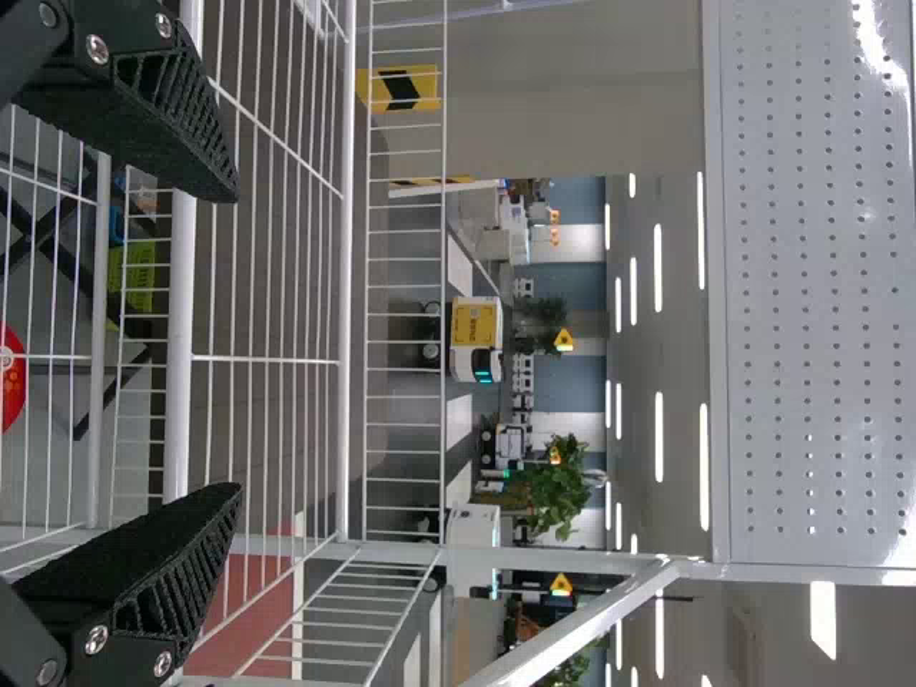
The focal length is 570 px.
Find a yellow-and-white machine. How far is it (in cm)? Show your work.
Location: (475, 351)
Opposite edges: (476, 298), (476, 381)
Size in the image = 381 - 298 = 83 px
Real size ≈ 72.2 cm
Distance = focal length * real size / size in the image = 570 * 72.2 / 83 = 495.8 cm
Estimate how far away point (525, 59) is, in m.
1.581
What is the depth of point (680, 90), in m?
1.614
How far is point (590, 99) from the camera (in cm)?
166.7
